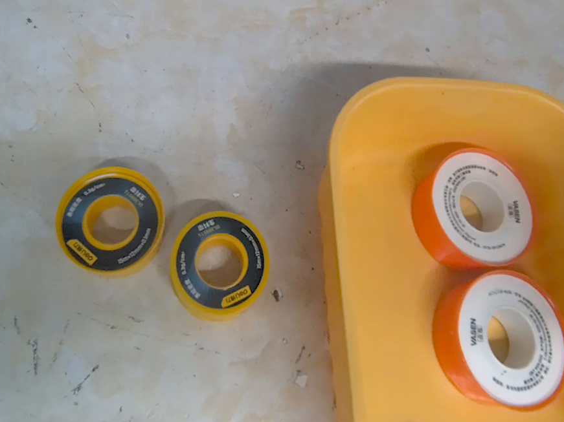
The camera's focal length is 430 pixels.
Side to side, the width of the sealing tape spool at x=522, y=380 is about 2.8 inches.
